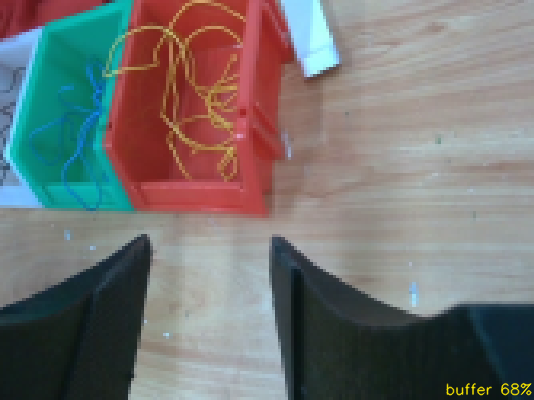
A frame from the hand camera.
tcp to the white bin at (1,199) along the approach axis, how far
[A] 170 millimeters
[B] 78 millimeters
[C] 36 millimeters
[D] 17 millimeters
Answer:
[A]
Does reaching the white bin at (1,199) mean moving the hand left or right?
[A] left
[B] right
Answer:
[A]
